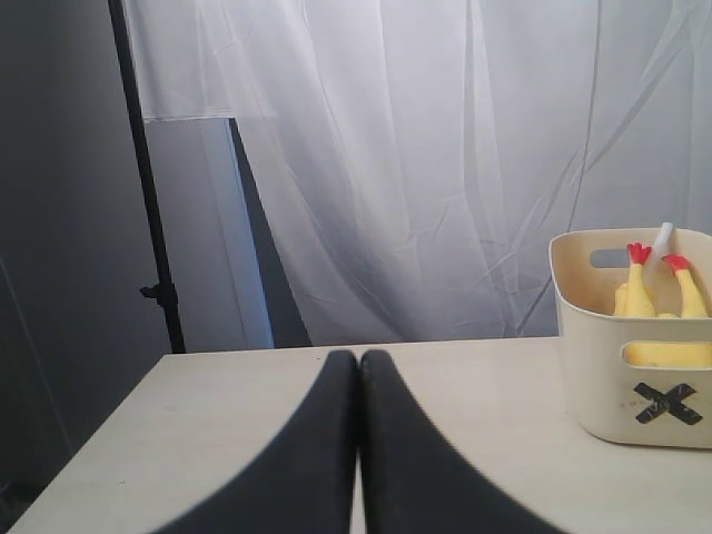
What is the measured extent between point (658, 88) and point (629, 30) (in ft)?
0.291

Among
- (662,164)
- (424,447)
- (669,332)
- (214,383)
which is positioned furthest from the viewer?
(662,164)

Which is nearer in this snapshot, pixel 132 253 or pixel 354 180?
pixel 354 180

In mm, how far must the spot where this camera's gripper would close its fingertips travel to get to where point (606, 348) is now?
445

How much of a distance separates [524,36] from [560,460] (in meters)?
0.539

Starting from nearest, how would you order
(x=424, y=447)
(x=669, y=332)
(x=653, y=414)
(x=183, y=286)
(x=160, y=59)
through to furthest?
(x=424, y=447) < (x=669, y=332) < (x=653, y=414) < (x=160, y=59) < (x=183, y=286)

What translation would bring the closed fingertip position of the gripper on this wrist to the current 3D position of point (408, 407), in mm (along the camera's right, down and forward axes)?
(7, -4, -29)

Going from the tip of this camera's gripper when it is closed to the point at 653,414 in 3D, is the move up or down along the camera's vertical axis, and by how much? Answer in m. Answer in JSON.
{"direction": "down", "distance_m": 0.126}

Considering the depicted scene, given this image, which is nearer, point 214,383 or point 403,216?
point 214,383

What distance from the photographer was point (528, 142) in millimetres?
803

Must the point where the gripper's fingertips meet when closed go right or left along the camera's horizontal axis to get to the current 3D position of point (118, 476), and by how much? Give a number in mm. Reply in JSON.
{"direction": "left", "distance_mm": 249}

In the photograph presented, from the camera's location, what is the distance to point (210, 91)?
91.5 centimetres

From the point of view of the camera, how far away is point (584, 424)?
552 mm

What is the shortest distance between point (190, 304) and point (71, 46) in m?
0.495

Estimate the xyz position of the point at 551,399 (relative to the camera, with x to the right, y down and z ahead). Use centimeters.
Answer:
(21.9, 17.6, 61.4)

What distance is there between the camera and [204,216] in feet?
3.334

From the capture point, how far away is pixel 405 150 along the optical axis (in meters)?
0.853

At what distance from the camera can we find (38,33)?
36.75 inches

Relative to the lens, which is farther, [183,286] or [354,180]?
[183,286]

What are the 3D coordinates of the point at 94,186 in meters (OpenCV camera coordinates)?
(-0.482, -0.103, 1.022)

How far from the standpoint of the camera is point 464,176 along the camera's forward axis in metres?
0.845

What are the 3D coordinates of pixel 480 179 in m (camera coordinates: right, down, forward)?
(0.192, -0.095, 0.840)

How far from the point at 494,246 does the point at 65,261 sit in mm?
840

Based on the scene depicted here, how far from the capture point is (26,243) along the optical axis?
1121mm

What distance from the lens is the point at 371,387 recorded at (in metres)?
0.097

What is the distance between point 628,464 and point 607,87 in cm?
49.5

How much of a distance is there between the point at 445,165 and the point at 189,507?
22.54 inches
